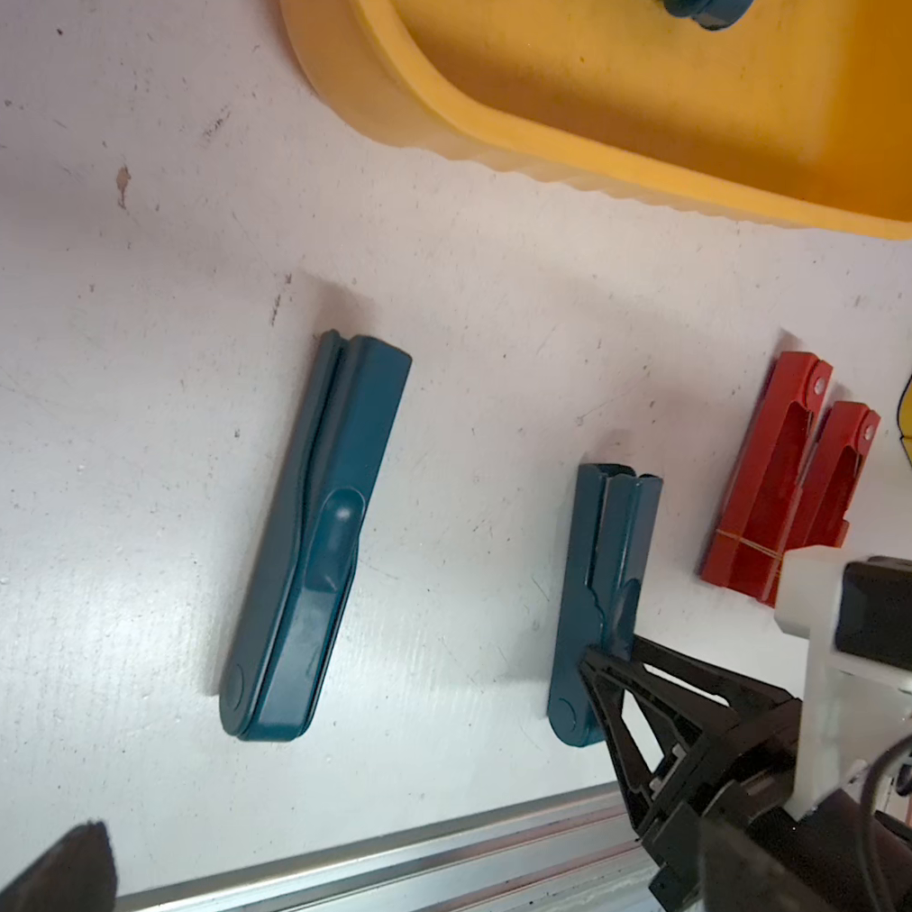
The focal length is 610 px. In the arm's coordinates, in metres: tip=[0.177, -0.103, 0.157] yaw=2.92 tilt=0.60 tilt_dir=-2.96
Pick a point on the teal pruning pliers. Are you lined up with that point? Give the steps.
Teal pruning pliers: at (606, 560)
Spot straight below the gripper: (177, 578)
Offset right in the picture ≈ 0.196 m
Offset up in the picture ≈ -0.019 m, ignoring height (the point only appears above the landing spot because of the viewpoint)
Picture right, in the arm's axes = (cos(yaw), sin(yaw)) = (cos(2.92), sin(2.92)) = (-0.976, 0.220)
Picture up, in the arm's axes = (-sin(yaw), cos(yaw)) = (-0.220, -0.976)
Move = offset right × picture right + offset up × picture up = 0.196 × (-0.976, 0.220) + (-0.019) × (-0.220, -0.976) = (-0.187, 0.062) m
New position = tip + move = (0.177, -0.103) + (-0.187, 0.062) = (-0.010, -0.041) m
Length of the move = √((-0.187)² + 0.062²) = 0.197 m
Lined up (within 0.02 m)? 0.197 ≥ 0.02, so no
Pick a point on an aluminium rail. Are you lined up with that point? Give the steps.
Aluminium rail: at (372, 879)
Spot straight below the gripper: (177, 578)
Offset right in the picture ≈ 0.080 m
Offset up in the picture ≈ -0.162 m
Picture right, in the arm's axes = (cos(yaw), sin(yaw)) = (cos(2.92), sin(2.92)) = (-0.976, 0.220)
Picture up, in the arm's axes = (-sin(yaw), cos(yaw)) = (-0.220, -0.976)
Move = offset right × picture right + offset up × picture up = 0.080 × (-0.976, 0.220) + (-0.162) × (-0.220, -0.976) = (-0.042, 0.176) m
New position = tip + move = (0.177, -0.103) + (-0.042, 0.176) = (0.135, 0.073) m
Length of the move = √((-0.042)² + 0.176²) = 0.181 m
Lined up (within 0.02 m)? 0.181 ≥ 0.02, so no
